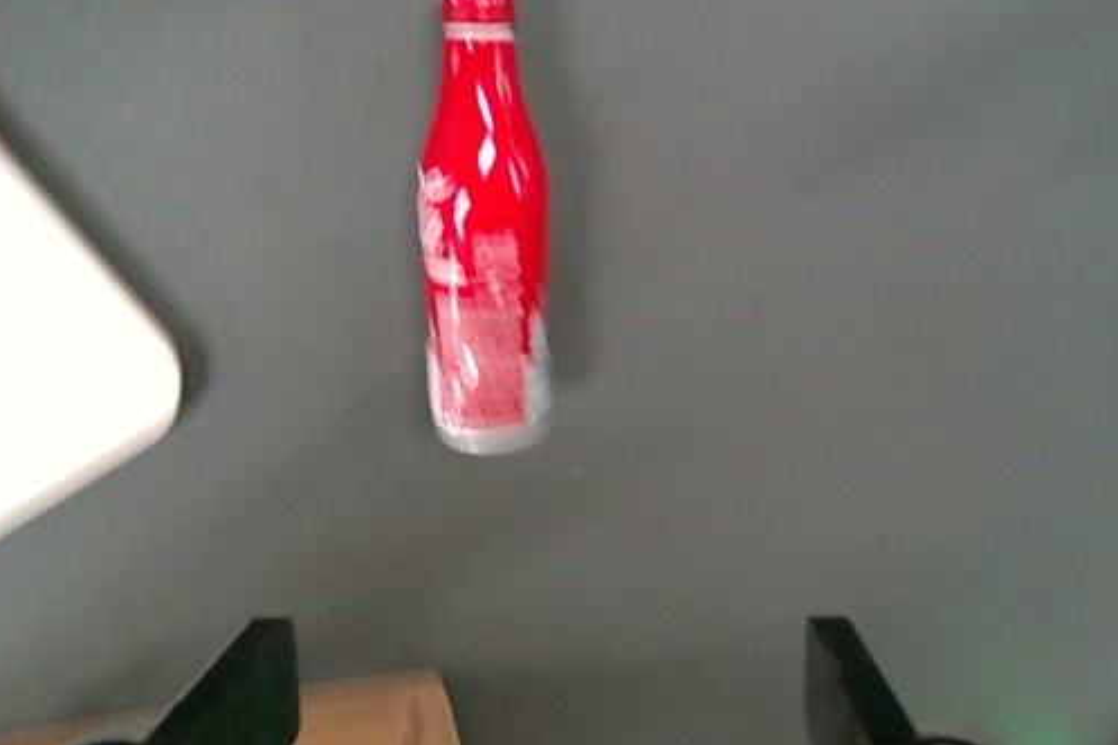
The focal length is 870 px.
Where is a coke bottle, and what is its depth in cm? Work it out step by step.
Position in the image: (483, 169)
Opposite edges: (418, 214), (546, 213)
Span in pixels = √((546 − 418)² + (214 − 213)²) = 128 px
Physical span ≈ 5.0 cm
Depth = focal length × physical span / span in pixels = 870 × 5.0 / 128 = 34.0 cm
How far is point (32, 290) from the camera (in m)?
0.356
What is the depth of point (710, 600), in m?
0.451
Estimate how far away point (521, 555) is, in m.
0.430
